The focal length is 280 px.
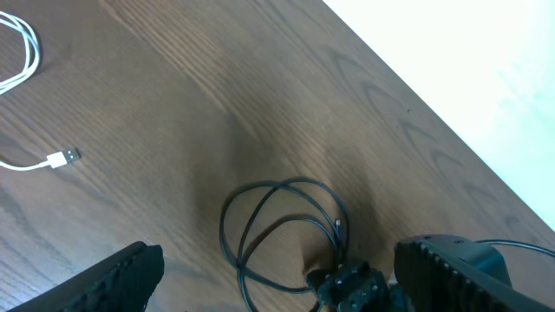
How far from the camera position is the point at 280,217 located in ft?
1.282

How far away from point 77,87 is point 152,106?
8.4 cm

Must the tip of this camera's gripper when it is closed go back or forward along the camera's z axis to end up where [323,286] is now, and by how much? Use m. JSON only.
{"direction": "forward", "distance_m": 0.201}

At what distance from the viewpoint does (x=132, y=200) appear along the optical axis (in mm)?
321

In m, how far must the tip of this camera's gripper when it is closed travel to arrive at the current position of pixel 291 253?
0.303

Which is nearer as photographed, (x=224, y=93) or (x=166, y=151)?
(x=166, y=151)

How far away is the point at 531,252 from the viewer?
60.9 centimetres

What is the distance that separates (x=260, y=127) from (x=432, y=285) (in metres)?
0.356

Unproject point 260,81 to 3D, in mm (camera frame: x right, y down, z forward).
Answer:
(-30, -120, 446)

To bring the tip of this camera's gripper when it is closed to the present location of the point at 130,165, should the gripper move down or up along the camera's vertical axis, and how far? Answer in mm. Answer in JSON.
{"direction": "up", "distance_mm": 23}

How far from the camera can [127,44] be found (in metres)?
0.373

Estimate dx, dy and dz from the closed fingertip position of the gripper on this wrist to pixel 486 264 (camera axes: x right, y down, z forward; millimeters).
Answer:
(137, 37, 88)

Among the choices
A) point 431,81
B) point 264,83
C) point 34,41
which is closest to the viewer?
point 34,41

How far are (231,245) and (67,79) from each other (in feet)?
0.919

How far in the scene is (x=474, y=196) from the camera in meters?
0.586

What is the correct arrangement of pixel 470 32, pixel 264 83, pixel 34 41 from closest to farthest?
pixel 34 41
pixel 264 83
pixel 470 32

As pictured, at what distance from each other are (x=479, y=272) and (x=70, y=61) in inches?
16.89

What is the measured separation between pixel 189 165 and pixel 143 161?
5.4 cm

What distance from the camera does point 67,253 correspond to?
282 millimetres

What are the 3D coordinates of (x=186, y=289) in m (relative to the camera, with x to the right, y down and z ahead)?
(-0.105, 0.151, 0.317)

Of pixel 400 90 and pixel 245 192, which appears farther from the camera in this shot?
pixel 400 90

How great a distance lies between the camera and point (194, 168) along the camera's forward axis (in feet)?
1.186

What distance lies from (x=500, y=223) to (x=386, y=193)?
1.049 feet

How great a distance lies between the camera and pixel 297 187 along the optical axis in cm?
41.6

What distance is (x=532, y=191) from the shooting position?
63.3 cm

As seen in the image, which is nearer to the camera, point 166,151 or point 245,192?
point 166,151

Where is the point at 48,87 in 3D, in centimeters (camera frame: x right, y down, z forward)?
(-26.5, -8.0, 31.9)
